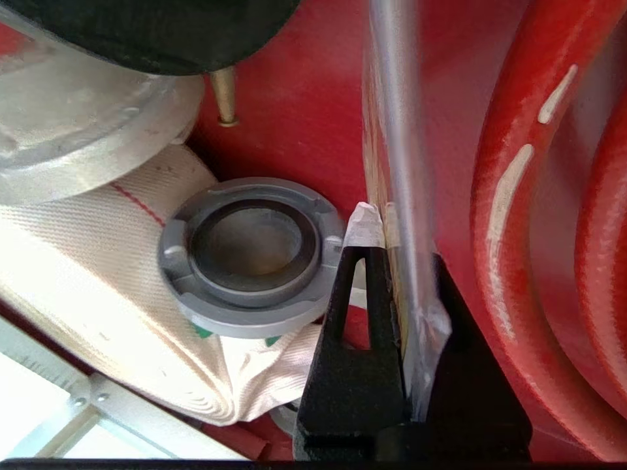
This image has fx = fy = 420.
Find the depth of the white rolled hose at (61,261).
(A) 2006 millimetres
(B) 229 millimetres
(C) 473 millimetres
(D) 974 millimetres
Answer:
B
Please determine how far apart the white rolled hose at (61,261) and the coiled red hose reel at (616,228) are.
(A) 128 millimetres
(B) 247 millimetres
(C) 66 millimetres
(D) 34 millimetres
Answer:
B
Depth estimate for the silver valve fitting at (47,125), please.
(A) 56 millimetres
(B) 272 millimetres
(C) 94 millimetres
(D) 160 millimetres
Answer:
D
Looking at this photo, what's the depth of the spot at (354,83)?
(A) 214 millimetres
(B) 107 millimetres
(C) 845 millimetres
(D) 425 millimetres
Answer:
A
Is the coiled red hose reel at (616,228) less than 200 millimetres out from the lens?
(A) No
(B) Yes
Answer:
B
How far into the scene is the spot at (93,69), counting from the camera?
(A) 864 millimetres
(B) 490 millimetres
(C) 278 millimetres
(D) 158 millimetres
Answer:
D
